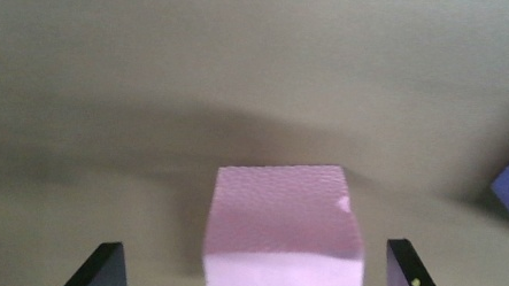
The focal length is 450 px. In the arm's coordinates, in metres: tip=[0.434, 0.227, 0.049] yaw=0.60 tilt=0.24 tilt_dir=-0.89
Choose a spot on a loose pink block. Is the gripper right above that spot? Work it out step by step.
Loose pink block: pixel (282, 268)
Where the gripper would land: (257, 233)
Gap right in the image ≈ 0.009 m
Gap up in the image ≈ -0.008 m
Image right, in the arm's axes = (cos(yaw), sin(yaw)) = (cos(0.60), sin(0.60)) = (0.825, 0.565)
Image up, in the arm's axes = (-sin(yaw), cos(yaw)) = (-0.565, 0.825)
Move = gap right × image right + gap up × image up = 0.009 × (0.825, 0.565) + (-0.008) × (-0.565, 0.825) = (0.012, -0.002) m
Goal = tip + move = (0.434, 0.227) + (0.012, -0.002) = (0.446, 0.225) m
Length of the move = √(0.012² + (-0.002)²) = 0.012 m
Lined up (within 0.02 m)? 0.012 < 0.02, so yes
